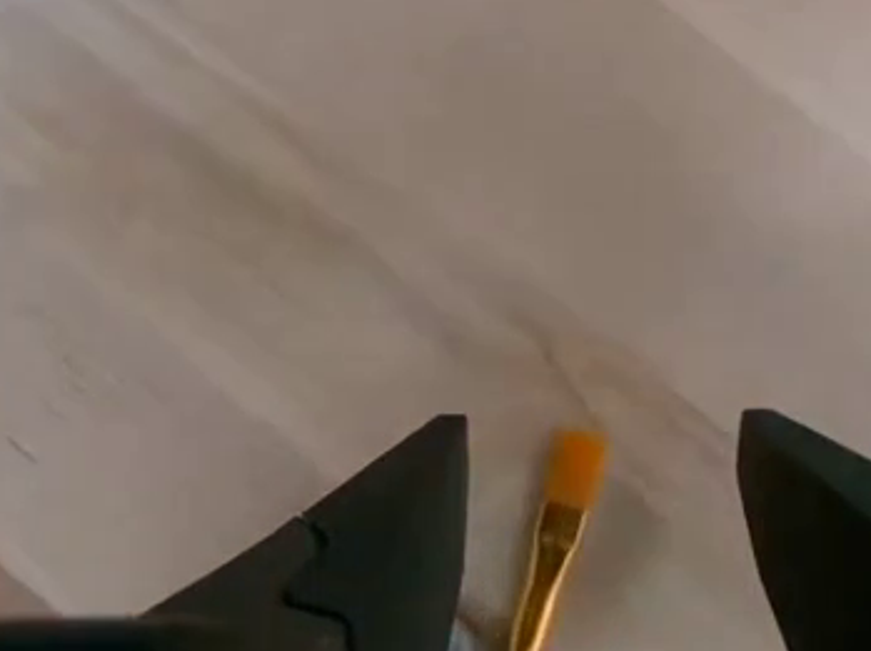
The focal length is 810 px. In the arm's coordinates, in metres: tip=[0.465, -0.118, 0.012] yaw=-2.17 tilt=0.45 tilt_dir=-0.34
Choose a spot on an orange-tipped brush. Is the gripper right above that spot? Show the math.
Orange-tipped brush: at (545, 572)
Going straight down, the gripper lands at: (621, 428)
Offset right in the image ~ -0.011 m
Offset up in the image ~ -0.022 m
Image right, in the arm's axes = (cos(yaw), sin(yaw)) = (cos(-2.17), sin(-2.17)) = (-0.564, -0.826)
Image up, in the arm's axes = (-sin(yaw), cos(yaw)) = (0.826, -0.564)
Move = offset right * image right + offset up * image up = -0.011 * (-0.564, -0.826) + (-0.022) * (0.826, -0.564) = (-0.012, 0.021) m
New position = tip + move = (0.465, -0.118) + (-0.012, 0.021) = (0.453, -0.097) m
Distance to move = sqrt((-0.012)**2 + 0.021**2) = 0.024 m
Lined up (within 0.02 m)? 0.024 >= 0.02, so no
